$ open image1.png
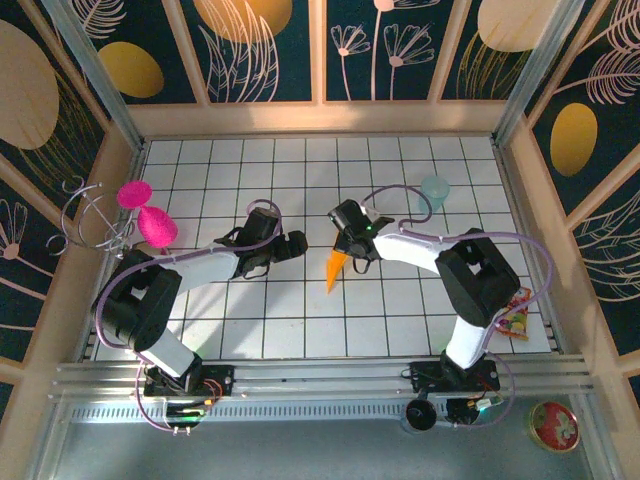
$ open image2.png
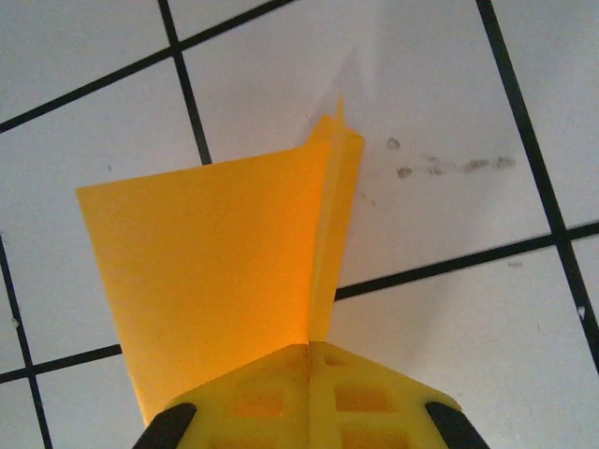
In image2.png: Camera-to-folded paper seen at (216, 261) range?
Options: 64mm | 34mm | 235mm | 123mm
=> 123mm
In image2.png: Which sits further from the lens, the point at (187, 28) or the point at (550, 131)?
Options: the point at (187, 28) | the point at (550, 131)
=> the point at (187, 28)
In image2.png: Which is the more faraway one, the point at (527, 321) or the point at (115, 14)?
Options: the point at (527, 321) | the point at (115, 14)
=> the point at (115, 14)
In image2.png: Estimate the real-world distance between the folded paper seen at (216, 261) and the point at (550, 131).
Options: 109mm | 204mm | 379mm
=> 109mm
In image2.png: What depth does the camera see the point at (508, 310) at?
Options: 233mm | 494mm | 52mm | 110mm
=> 110mm
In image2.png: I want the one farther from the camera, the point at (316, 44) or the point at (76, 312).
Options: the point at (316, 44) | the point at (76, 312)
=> the point at (76, 312)
